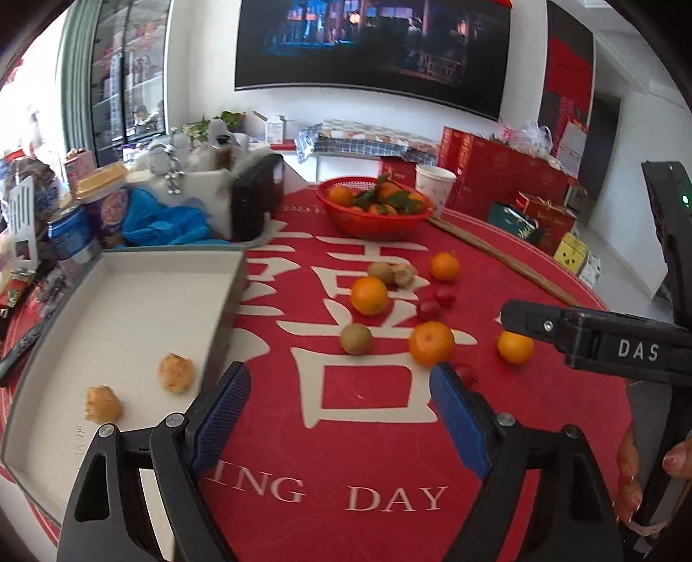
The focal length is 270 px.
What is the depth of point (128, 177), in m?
0.246
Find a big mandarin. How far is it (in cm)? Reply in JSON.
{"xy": [431, 342], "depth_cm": 19.3}
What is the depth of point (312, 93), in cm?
144.5
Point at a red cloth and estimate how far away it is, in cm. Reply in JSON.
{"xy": [289, 512], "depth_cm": 11.8}
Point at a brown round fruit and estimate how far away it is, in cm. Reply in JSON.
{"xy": [357, 336], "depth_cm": 20.3}
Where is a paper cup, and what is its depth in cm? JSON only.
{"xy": [433, 182], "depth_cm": 39.4}
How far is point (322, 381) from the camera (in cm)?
19.5
